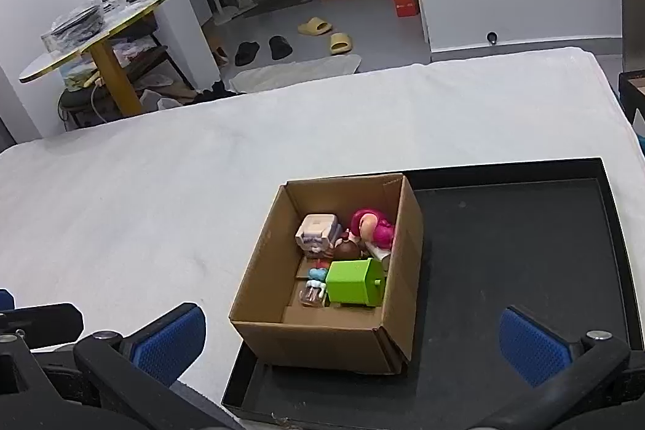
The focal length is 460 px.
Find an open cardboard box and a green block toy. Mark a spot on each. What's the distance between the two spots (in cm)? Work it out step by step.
Open cardboard box: at (403, 240), depth ≈ 46.4 cm
Green block toy: at (355, 282), depth ≈ 47.9 cm
Gap in the image plane ≈ 6.7 cm
Depth gap = 47.9 − 46.4 = 1.5 cm
Total distance = √(gap in the image plane² + depth gap²) = √(6.7² + 1.5²) = 6.9 cm
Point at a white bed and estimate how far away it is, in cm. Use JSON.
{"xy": [141, 184], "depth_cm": 86.4}
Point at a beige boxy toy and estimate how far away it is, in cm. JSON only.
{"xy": [316, 232], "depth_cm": 55.0}
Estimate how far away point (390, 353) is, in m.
0.406
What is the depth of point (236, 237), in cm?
66.8
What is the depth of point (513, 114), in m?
0.717
